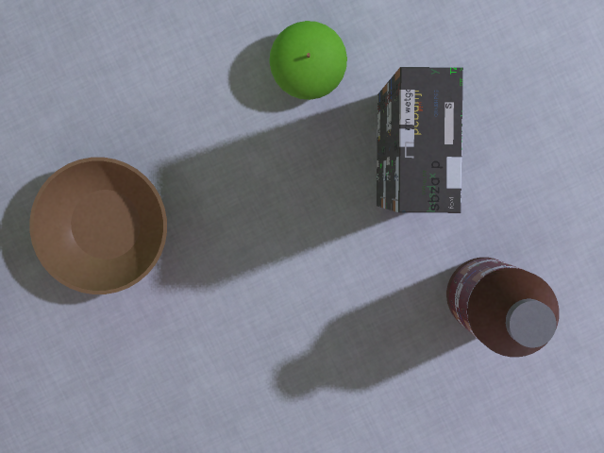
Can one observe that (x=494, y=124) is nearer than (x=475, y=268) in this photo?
No

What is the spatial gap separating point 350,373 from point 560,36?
1.053 ft

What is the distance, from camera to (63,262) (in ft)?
2.73

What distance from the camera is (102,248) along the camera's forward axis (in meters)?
0.85

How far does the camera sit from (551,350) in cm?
85.3

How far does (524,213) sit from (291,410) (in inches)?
9.77

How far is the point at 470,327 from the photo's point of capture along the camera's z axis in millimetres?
746

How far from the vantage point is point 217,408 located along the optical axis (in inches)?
33.69

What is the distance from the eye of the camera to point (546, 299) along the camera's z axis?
2.310 feet

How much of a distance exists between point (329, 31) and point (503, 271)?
8.99 inches

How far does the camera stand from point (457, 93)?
0.65 m

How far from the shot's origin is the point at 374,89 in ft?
2.77

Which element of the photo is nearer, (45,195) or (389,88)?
(389,88)

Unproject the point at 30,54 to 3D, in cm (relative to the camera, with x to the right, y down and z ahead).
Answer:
(-21.9, -13.9, 84.4)

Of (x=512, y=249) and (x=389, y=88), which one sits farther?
(x=512, y=249)

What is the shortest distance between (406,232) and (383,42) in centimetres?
15.4

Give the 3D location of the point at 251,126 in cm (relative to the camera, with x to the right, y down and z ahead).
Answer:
(-4.1, -8.1, 84.7)
